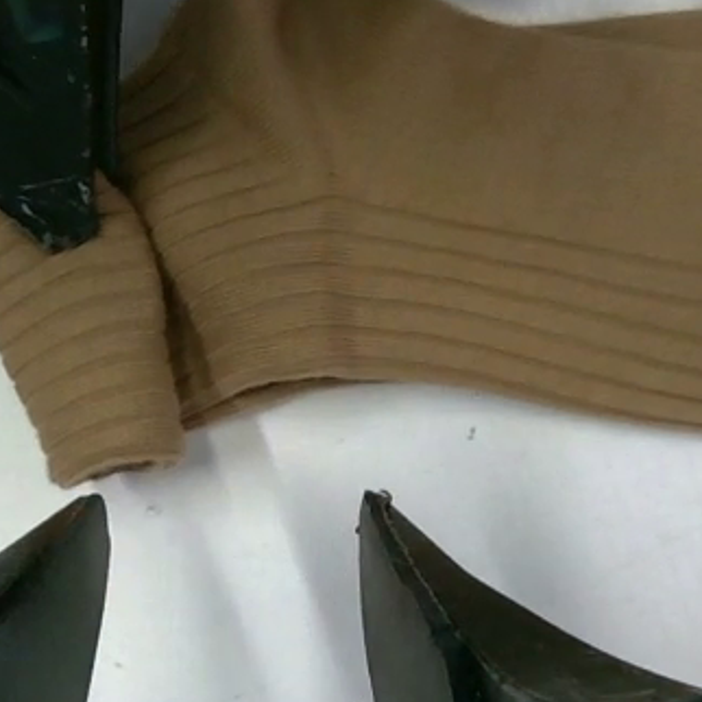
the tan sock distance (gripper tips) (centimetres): 10.8
